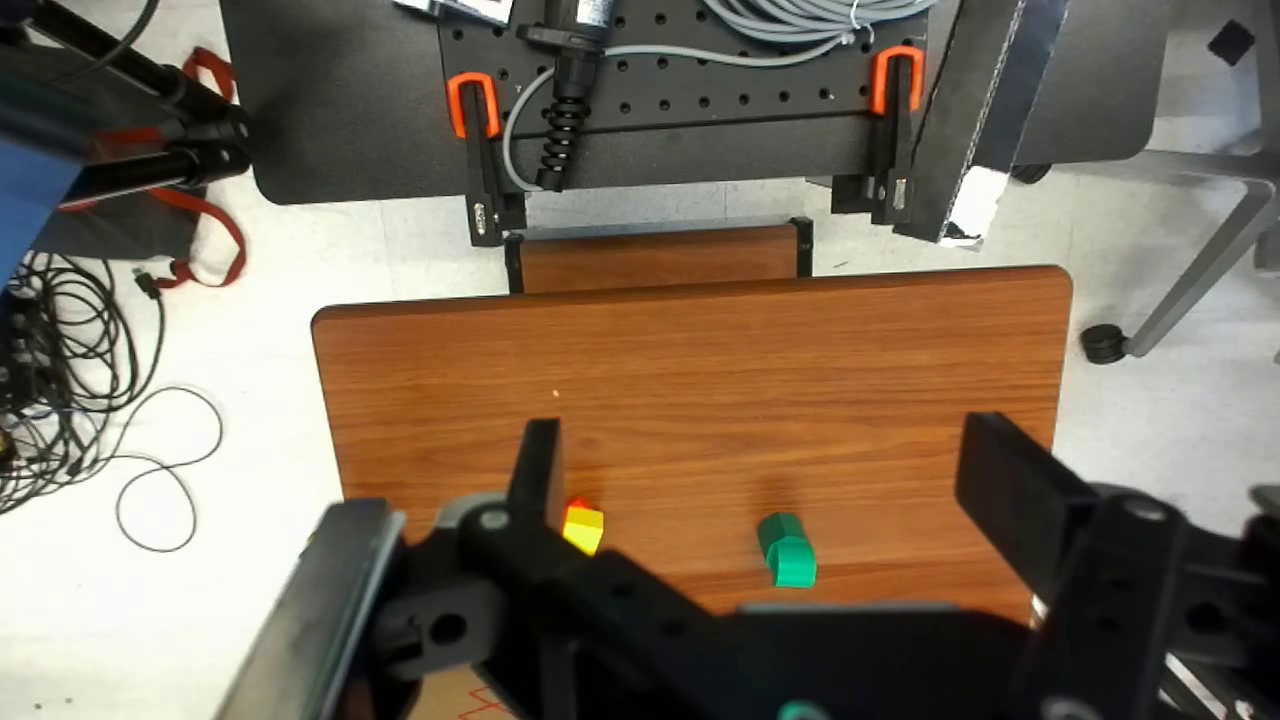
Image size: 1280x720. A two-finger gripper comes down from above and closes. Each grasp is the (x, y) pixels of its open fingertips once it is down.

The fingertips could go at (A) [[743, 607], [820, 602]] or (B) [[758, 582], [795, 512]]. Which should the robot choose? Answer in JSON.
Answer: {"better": "B", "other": "misses"}

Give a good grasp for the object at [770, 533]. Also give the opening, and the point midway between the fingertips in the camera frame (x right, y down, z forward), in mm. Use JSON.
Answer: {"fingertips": [[753, 561], [822, 541]], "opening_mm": 58, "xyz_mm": [119, 154, 595]}

